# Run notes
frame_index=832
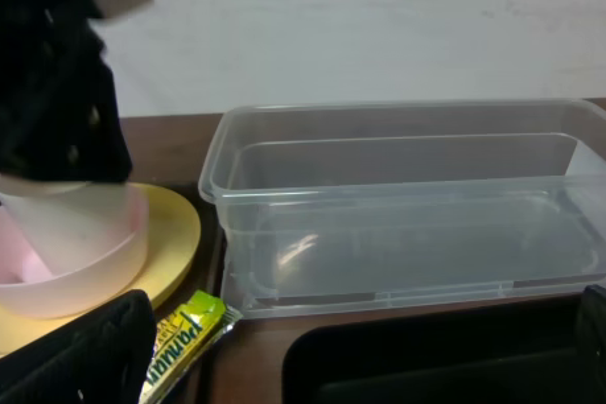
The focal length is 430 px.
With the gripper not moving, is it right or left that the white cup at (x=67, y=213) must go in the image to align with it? right
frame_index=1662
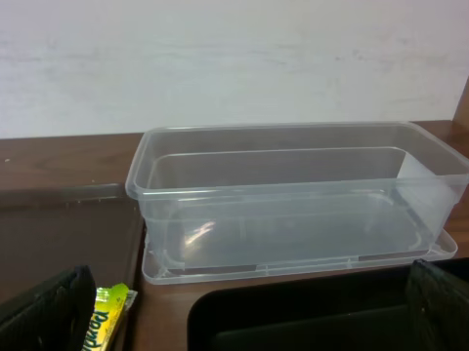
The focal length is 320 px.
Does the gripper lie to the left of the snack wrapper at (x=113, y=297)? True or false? false
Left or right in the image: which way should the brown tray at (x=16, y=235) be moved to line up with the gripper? right
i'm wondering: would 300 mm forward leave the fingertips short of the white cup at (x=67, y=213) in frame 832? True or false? false
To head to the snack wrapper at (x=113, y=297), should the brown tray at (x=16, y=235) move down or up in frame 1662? down
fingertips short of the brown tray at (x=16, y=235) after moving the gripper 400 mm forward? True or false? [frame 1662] false
